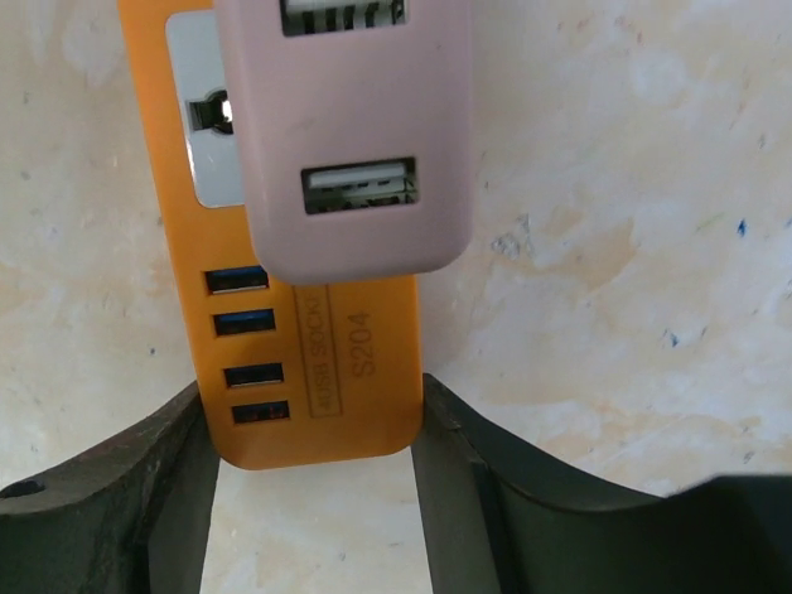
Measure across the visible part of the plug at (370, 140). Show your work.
Real size ≈ 3.2 cm
Edges: (238, 142), (469, 139)
Size in pixels = √((469 − 238)² + (142 − 139)²) = 231 px
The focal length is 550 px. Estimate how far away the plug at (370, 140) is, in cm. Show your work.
Distance = focal length × real size / size in pixels = 550 × 3.2 / 231 = 7.6 cm
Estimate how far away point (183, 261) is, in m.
0.105
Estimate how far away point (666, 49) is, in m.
0.127
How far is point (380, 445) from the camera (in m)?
0.126
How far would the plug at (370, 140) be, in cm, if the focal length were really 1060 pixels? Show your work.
Distance = focal length × real size / size in pixels = 1060 × 3.2 / 231 = 14.7 cm
